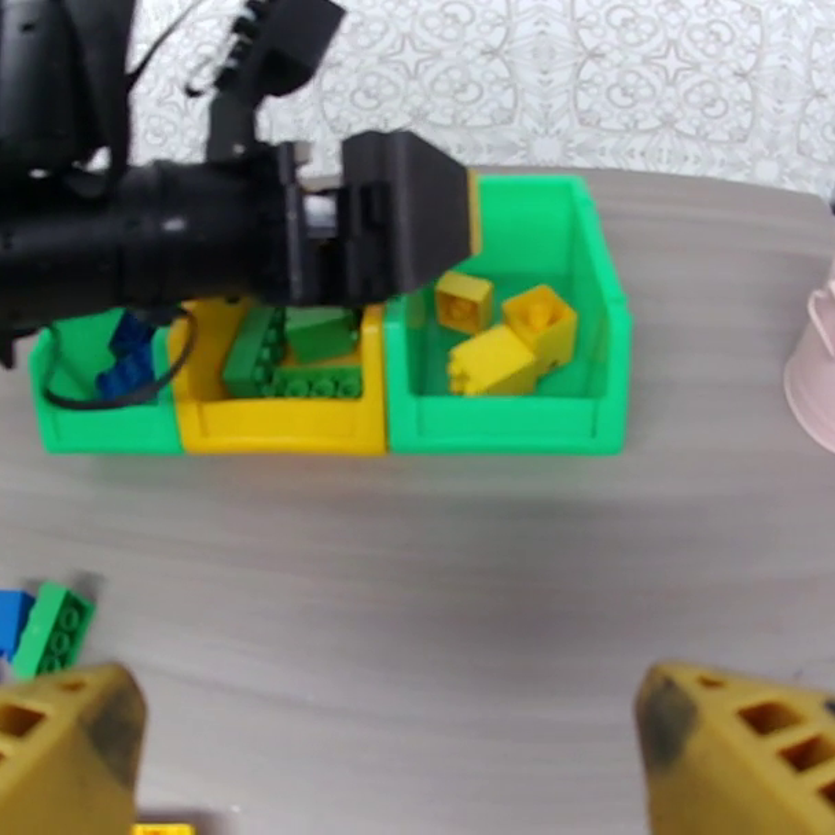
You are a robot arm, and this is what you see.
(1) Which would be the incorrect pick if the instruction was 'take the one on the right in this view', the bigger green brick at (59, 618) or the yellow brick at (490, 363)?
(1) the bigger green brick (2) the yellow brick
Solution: 1
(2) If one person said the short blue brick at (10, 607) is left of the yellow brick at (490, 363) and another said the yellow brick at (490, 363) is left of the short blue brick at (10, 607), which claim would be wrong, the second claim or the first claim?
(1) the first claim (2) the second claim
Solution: 2
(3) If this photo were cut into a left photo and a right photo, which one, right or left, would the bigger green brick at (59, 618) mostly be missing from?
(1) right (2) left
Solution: 1
